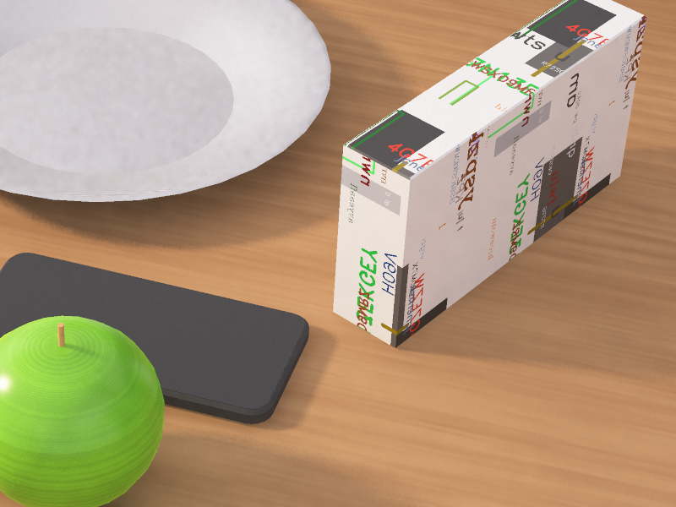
1. So how far is the box at (483, 165) from the phone at (172, 330), in cm?
roughly 15.4 cm
2. What distance is the phone at (172, 330) from the camera at, in cm?
roughly 91.8 cm
3. From pixel (531, 450), how far is pixel (234, 318), in cm?
roughly 14.5 cm
4. the camera and pixel (314, 388) more than 200 cm apart? Write 1 for yes and 0 for no.
0
5. Quick check: how far is pixel (38, 406) from pixel (314, 388), in cm?
roughly 15.2 cm
6. Compute the depth of the box at (483, 165) in camera coordinates. Give it in cm.
roughly 91.6 cm
7. Out of pixel (533, 9) and pixel (234, 318), which is closer in?
pixel (234, 318)
